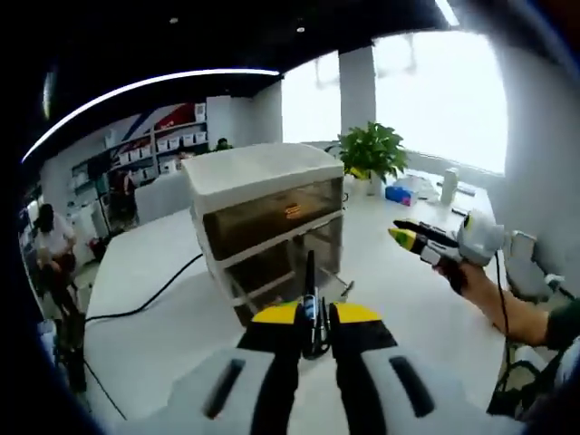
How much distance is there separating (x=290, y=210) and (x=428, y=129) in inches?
91.60

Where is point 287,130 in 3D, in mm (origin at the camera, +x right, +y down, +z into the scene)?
(-476, -2009, 3748)

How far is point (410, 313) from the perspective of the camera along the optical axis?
11.21 inches

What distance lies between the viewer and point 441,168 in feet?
5.853

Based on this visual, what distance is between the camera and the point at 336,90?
2.495 metres

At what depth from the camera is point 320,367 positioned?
0.698 ft

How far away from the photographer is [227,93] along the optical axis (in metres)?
3.916

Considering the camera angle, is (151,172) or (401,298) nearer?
(401,298)

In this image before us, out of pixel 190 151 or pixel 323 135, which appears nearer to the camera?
pixel 323 135

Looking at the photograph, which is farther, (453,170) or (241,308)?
(453,170)

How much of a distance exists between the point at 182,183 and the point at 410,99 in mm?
2467

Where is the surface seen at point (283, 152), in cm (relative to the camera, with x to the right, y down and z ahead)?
(-4.4, -11.9, 30.1)

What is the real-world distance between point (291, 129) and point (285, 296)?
398.4cm

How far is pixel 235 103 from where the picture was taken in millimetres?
4212

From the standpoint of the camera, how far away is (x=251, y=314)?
263mm

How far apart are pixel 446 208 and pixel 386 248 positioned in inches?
21.10

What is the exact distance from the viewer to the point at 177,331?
0.786 feet

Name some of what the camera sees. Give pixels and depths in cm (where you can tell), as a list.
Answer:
- dark pen (309, 304)
- drawer cabinet (268, 224): 23.8 cm
